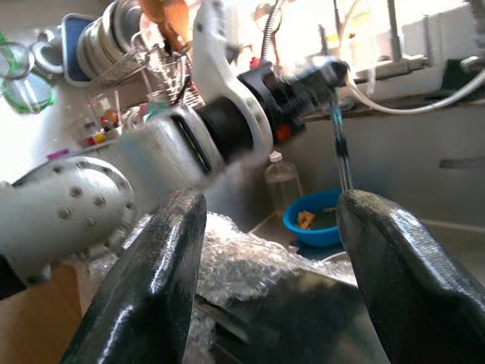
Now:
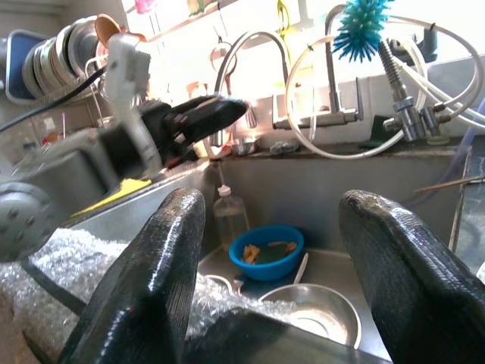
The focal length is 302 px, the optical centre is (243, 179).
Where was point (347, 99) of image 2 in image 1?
[412, 44]
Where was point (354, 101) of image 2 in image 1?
[421, 46]
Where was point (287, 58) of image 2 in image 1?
[340, 4]
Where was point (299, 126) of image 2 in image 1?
[355, 81]
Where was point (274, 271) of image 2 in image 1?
[331, 237]
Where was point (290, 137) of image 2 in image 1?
[345, 95]
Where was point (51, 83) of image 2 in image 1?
[102, 63]
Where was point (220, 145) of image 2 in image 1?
hidden
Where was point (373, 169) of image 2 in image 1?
[444, 122]
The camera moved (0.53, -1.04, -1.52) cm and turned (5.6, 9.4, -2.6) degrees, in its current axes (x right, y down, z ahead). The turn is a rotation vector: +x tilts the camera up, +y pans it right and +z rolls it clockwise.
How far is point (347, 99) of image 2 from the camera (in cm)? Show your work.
In image 1: (412, 44)
Lens distortion: small
With the camera's turn undone = (412, 44) rotated by (-5.6, -9.4, 2.6) degrees = (352, 92)
Shift in y = 92 - 99 = -7 px, too small to triangulate
Estimated depth ≈ 57.4 cm
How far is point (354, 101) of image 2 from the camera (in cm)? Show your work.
In image 1: (421, 46)
Lens distortion: small
With the camera's turn undone = (421, 46) rotated by (-5.6, -9.4, 2.6) degrees = (359, 95)
Shift in y = 95 - 101 = -6 px, too small to triangulate
Estimated depth ≈ 56.5 cm
